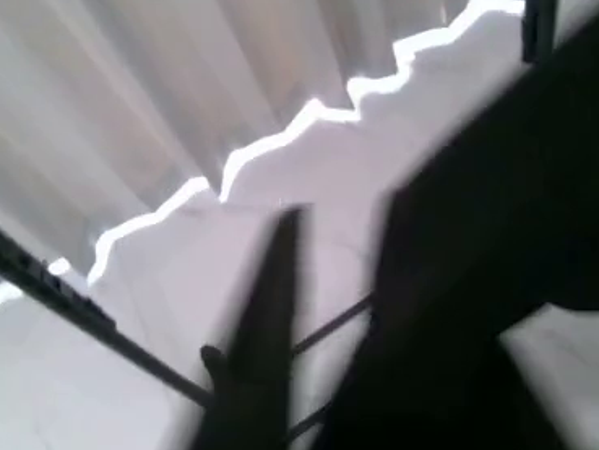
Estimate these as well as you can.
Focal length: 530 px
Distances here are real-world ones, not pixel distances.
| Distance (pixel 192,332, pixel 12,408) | 17.9 in |
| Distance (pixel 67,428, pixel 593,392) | 41.3 in |
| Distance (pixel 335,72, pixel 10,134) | 31.4 in |
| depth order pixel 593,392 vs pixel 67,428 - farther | pixel 67,428 |
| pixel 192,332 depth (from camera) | 47.2 in |
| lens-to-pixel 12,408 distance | 47.3 in |
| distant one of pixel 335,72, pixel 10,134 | pixel 335,72 |
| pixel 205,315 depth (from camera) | 47.8 in |
